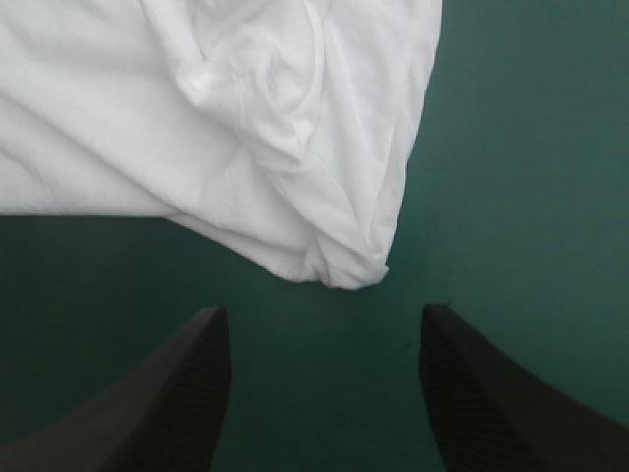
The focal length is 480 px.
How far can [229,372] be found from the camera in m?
0.12

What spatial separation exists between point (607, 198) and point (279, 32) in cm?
19.1

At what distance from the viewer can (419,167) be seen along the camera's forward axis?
0.26m

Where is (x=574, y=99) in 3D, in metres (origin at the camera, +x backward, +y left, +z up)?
(-0.254, -0.135, 0.059)

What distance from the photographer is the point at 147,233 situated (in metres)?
0.28

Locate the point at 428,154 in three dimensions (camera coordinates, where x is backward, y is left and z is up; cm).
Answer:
(-26.1, -6.2, 3.1)

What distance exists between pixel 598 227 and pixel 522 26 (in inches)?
4.42

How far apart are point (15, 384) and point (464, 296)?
10.40 inches

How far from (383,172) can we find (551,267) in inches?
4.05

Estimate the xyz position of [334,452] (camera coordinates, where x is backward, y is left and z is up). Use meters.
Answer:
(-0.278, -0.012, -0.136)

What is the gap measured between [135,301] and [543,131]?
0.794 feet

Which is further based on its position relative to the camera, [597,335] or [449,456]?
[597,335]

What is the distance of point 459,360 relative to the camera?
92 mm

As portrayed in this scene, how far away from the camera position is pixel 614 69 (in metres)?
0.25

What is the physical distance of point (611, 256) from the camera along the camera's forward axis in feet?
0.84

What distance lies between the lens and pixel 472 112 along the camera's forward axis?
0.26 meters

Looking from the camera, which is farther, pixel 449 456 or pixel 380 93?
pixel 380 93

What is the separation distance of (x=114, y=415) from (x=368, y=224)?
0.638 feet

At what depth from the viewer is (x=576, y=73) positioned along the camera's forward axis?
0.829ft

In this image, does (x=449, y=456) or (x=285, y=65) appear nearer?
(x=449, y=456)

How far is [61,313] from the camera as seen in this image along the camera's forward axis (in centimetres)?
28.2
